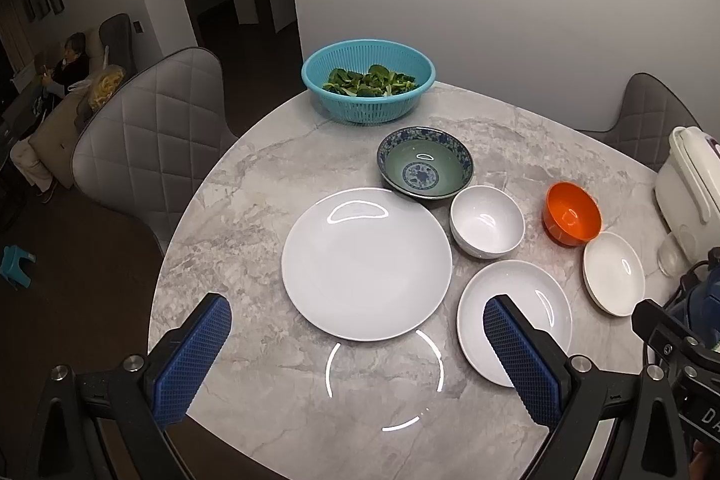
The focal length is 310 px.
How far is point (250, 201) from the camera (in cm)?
51.4
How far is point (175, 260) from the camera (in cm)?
44.2
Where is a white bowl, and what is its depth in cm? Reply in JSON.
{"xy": [486, 222], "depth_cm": 47.4}
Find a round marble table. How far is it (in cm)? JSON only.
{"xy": [246, 189], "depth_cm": 53.2}
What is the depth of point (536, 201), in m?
0.498
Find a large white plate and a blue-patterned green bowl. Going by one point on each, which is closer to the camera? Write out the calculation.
Large white plate: pixel (366, 262), depth: about 43.8 cm
Blue-patterned green bowl: pixel (425, 169), depth: about 53.9 cm
Compare the depths: 43.8 < 53.9
Answer: large white plate
